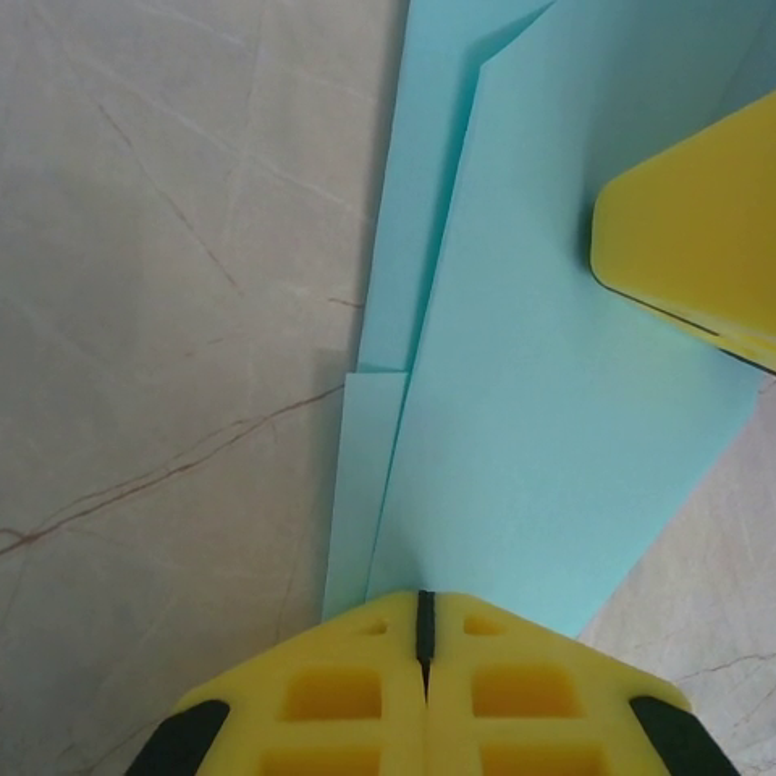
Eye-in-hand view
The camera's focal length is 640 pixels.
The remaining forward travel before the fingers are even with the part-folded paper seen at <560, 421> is two centimetres.
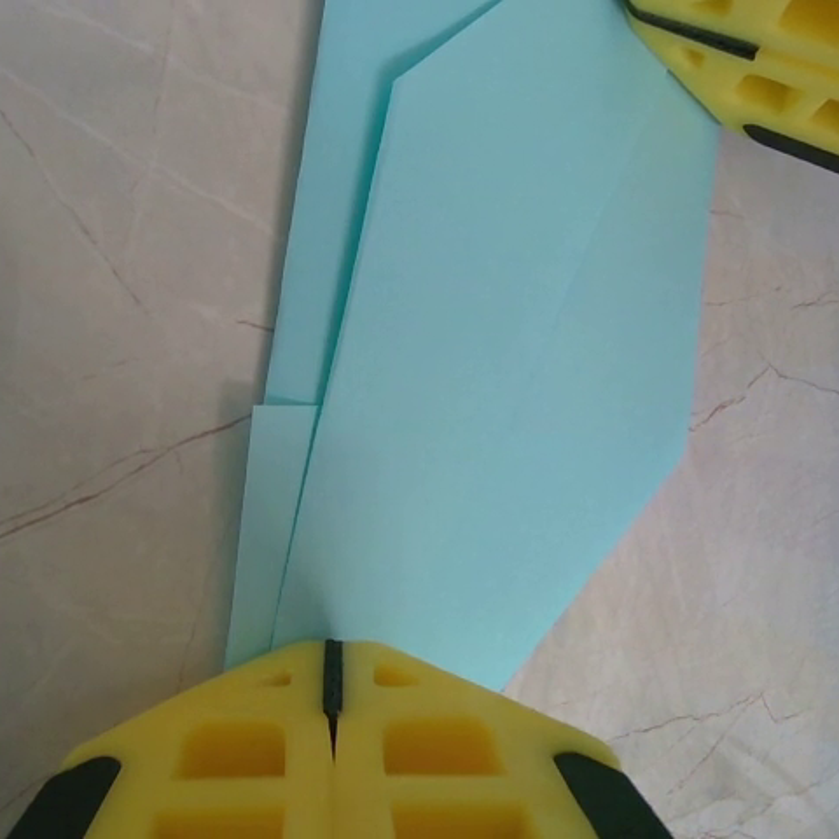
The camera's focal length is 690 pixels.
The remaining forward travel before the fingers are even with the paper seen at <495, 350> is three centimetres.
